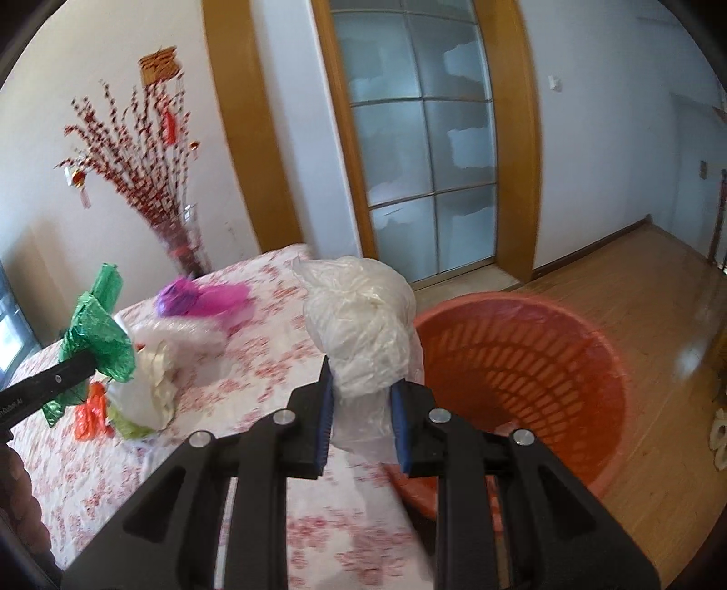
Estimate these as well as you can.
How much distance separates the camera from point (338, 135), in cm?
83.1 cm.
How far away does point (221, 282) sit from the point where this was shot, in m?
0.488 m.
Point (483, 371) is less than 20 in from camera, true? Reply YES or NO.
YES.
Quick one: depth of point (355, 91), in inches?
39.4 in.
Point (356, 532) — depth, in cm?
14.0 cm.
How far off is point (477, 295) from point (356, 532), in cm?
29.9 cm.
